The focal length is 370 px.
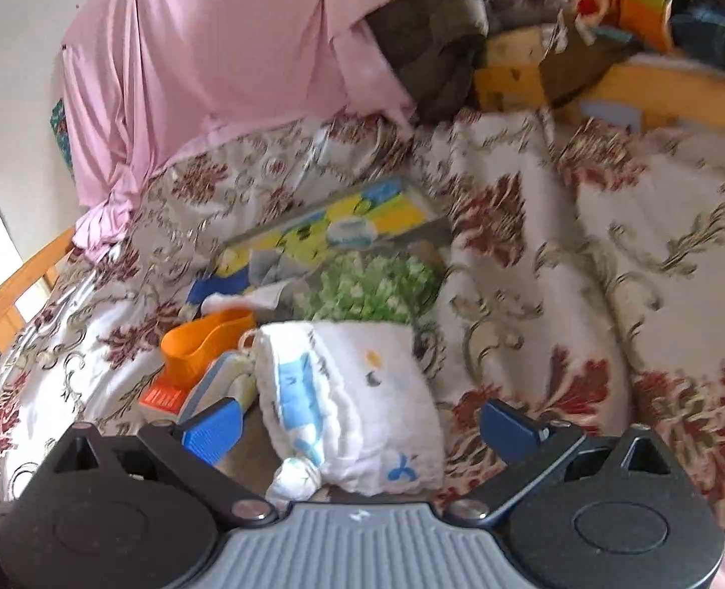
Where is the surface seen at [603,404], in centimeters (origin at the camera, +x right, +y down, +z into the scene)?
(12.5, 5.5, 15.7)

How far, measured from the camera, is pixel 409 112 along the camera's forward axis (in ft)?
2.591

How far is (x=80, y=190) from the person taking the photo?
100.7 centimetres

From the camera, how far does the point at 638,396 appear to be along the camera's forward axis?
0.167 m

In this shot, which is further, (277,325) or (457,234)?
(457,234)

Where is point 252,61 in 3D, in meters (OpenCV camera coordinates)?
(-0.334, -0.723, 0.948)

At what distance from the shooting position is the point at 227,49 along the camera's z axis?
0.918 meters

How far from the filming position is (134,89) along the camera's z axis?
35.89 inches

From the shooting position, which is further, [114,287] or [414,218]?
[114,287]

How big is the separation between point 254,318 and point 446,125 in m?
0.615

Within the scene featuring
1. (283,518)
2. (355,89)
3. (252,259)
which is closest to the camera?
(283,518)

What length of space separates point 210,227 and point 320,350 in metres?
0.557

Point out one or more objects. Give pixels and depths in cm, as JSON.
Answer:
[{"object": "white quilted cloth", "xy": [356, 404], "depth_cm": 21.0}]

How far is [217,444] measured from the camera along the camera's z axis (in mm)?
101

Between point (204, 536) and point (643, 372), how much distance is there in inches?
9.00

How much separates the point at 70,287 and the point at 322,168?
0.580m

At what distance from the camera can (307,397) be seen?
0.210 m

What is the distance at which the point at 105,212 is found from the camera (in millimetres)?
861
